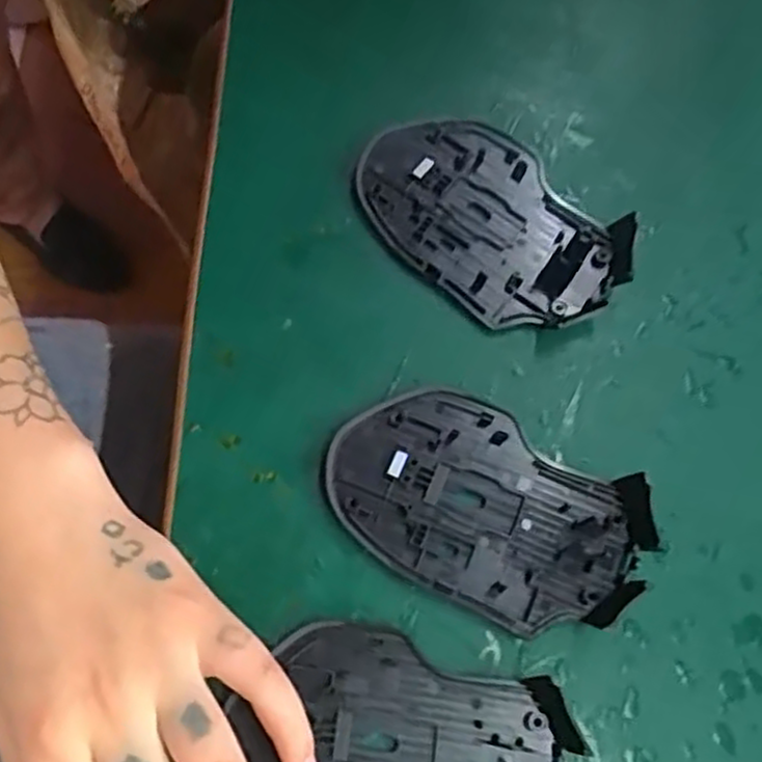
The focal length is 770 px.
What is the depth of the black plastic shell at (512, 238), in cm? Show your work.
Opposite edges: (362, 151), (608, 303)
True size ≈ 11.9 cm
Size in pixels = √((608 − 362)² + (303 − 151)²) = 289 px
Depth = focal length × true size ÷ size in pixels = 770 × 11.9 ÷ 289 = 31.7 cm
